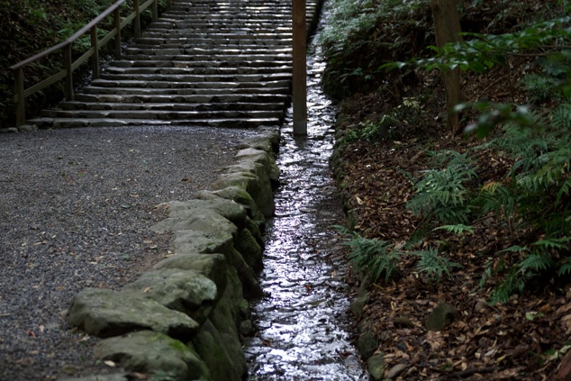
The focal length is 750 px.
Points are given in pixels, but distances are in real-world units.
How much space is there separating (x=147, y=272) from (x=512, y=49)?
9.39ft

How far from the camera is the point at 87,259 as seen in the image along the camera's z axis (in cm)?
559

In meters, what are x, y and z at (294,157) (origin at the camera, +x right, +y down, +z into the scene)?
(0.13, -0.49, 11.02)

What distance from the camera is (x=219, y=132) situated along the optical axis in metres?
11.4

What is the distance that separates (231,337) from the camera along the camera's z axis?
5.56 m

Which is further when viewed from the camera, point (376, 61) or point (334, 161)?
point (376, 61)

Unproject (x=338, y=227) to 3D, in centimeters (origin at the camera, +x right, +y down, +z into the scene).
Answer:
(53, 37, 753)

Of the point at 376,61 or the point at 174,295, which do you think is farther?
the point at 376,61

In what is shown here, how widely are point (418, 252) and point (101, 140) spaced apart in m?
5.93

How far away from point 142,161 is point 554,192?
5.19m

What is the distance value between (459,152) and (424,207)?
56.5 inches

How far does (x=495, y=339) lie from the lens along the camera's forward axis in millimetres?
4823

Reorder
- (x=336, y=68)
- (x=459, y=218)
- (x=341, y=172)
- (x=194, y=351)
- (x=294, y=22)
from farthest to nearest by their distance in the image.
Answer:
(x=336, y=68) → (x=294, y=22) → (x=341, y=172) → (x=459, y=218) → (x=194, y=351)

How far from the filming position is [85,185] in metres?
7.87

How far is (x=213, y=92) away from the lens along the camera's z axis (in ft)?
43.6

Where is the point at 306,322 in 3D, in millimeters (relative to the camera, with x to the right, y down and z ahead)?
(180, 1123, 6301)

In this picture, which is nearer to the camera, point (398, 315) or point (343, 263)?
point (398, 315)

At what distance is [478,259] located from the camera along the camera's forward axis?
5884mm

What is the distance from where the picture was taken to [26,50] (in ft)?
42.8

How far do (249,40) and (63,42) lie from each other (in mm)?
4536

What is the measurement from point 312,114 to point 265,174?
402 centimetres

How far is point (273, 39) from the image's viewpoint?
1605cm

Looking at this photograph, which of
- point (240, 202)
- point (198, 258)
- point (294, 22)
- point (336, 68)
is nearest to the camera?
point (198, 258)
